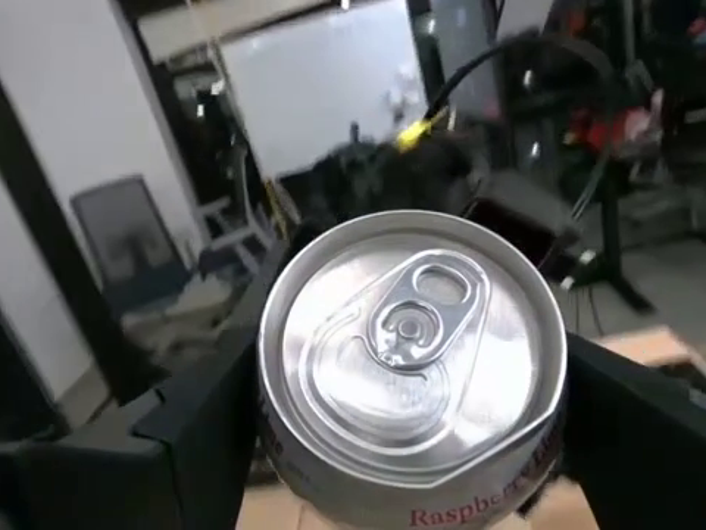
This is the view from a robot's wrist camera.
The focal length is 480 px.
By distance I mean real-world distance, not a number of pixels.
The spot at x=599, y=440 lies at a distance from the spot at x=237, y=125 of about 11 feet.
With the spot at x=599, y=440 set to zero depth, the spot at x=237, y=125 sits at 10 feet.
Of the two, the spot at x=274, y=317 and the spot at x=165, y=102, the one nearest the camera is the spot at x=274, y=317.
From the viewpoint of this photo, the spot at x=224, y=171 is 11 feet away.
The distance from the camera to the spot at x=642, y=281 comes out to 8 feet.
In the real scene, the spot at x=224, y=171 and the spot at x=642, y=281 are separated by 9 feet, point to point.
The distance of the spot at x=519, y=192 from the spot at x=165, y=102 is about 12 feet.
